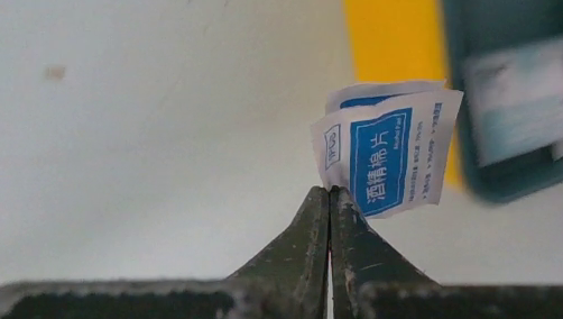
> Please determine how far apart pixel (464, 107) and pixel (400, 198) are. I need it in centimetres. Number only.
11
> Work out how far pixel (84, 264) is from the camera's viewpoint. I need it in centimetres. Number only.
32
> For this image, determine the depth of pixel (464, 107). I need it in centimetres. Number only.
24
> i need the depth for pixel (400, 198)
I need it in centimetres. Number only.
16
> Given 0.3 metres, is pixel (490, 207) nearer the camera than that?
no
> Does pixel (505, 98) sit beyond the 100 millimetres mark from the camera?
yes
